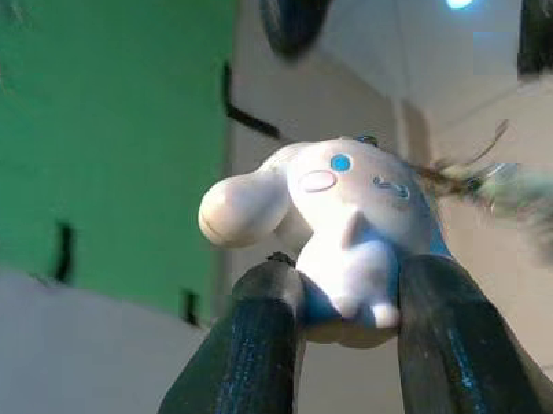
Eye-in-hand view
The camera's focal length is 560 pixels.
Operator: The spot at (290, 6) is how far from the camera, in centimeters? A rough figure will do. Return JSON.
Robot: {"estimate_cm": 15}
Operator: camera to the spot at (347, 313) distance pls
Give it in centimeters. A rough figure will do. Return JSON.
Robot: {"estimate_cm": 9}
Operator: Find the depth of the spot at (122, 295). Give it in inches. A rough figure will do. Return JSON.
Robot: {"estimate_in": 23}
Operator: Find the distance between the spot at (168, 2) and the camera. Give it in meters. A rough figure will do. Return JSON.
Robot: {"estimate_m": 0.80}
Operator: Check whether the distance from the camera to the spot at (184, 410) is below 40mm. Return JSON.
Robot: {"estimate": false}
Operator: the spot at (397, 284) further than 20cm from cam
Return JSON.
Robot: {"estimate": false}
